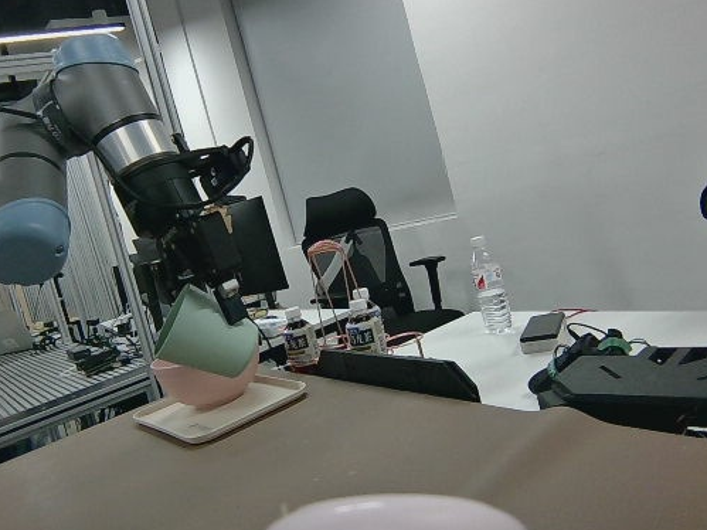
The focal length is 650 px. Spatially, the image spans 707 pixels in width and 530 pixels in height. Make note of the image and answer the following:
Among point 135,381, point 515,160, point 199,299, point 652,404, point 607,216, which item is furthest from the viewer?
point 515,160

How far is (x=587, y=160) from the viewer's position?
2.765 m

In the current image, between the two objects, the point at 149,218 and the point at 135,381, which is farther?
the point at 135,381

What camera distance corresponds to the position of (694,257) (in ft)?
8.326

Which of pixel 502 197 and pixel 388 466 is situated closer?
pixel 388 466

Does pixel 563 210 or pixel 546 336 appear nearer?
pixel 546 336

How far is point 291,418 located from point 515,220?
7.751 ft

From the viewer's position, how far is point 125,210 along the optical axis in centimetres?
67.9

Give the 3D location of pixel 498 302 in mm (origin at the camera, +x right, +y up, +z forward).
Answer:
(333, -86, 1526)

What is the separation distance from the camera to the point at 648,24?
95.67 inches

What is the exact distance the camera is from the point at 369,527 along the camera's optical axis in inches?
4.33

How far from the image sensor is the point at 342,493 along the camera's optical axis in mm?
702

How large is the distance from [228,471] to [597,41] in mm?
2374

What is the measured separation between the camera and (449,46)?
3158 millimetres

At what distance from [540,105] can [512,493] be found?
252.2cm

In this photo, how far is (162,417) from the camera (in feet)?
3.872

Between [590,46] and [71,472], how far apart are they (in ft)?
8.001

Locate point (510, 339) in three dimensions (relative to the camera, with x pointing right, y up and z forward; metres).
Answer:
(0.346, -0.164, 1.461)

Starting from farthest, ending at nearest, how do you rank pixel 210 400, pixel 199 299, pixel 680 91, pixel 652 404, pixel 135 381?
1. pixel 680 91
2. pixel 135 381
3. pixel 210 400
4. pixel 652 404
5. pixel 199 299

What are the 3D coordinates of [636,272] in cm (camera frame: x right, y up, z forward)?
(116.8, -3.1, 273.8)

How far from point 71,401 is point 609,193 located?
7.100 ft

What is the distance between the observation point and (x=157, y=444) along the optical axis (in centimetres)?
103.8

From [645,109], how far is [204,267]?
234.2 centimetres
